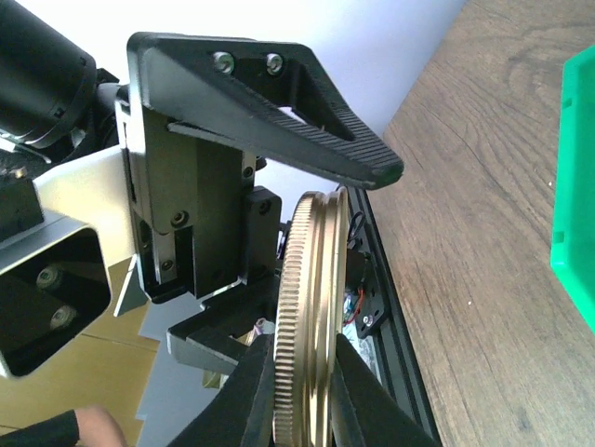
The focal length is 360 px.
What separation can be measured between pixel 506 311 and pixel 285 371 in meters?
0.303

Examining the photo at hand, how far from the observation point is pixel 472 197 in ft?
1.302

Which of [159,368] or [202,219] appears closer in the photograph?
[202,219]

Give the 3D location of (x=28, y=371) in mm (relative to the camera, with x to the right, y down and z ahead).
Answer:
(-88, 49, 119)

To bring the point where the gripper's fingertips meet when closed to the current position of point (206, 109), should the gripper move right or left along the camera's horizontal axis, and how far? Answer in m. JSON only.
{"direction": "left", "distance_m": 0.027}

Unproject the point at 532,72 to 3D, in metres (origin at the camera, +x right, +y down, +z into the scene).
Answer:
(0.247, -0.157, 0.374)

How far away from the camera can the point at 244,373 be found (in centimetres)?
6.9

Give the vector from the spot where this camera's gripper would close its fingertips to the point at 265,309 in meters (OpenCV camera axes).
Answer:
(-0.017, 0.010, 0.094)

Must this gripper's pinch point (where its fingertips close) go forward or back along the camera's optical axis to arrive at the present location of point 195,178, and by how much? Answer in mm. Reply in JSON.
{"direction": "forward", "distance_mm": 48}

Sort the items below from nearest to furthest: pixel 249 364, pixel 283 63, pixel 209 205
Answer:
pixel 249 364 → pixel 283 63 → pixel 209 205

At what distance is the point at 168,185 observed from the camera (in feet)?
0.448

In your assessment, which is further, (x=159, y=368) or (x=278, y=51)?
(x=159, y=368)

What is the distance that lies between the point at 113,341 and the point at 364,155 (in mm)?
1917

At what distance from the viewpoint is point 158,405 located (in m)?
1.764

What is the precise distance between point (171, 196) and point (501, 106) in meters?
0.400

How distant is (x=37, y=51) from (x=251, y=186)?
10.8 centimetres

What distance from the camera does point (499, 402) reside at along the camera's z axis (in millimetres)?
288

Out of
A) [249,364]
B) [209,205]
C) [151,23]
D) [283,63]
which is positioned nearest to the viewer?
[249,364]

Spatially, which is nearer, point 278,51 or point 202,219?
point 278,51

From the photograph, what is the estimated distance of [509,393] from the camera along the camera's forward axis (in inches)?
11.12

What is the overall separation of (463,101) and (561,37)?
5.05 inches

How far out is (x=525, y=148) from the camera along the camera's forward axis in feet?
1.142

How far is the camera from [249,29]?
0.632 m

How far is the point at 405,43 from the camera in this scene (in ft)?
2.123

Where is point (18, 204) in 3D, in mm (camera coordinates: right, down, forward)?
(-86, -6, 111)

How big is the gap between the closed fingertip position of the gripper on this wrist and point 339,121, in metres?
0.070

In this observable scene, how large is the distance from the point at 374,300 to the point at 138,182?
1.364 feet
